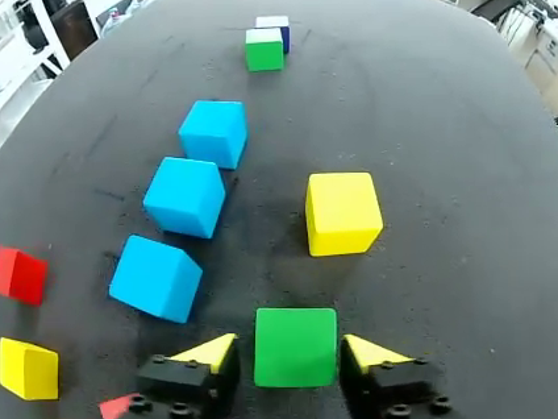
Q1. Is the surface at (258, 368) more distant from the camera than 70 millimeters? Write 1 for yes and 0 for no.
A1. 1

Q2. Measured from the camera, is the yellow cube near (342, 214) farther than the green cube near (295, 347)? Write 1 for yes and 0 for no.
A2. 1

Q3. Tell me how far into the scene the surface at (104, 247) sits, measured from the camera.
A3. 14.6 centimeters.

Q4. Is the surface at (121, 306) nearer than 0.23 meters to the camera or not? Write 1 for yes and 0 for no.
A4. 1

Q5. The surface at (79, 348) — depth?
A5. 11.5 centimeters.

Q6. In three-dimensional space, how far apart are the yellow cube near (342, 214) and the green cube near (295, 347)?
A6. 5.9 centimeters.

